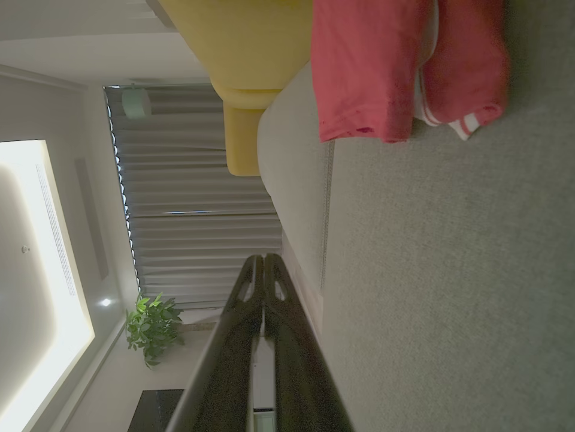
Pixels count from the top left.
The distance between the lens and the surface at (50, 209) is 273.6 cm.
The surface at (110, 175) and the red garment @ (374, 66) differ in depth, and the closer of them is the red garment @ (374, 66).
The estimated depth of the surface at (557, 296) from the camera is 12.0 cm.
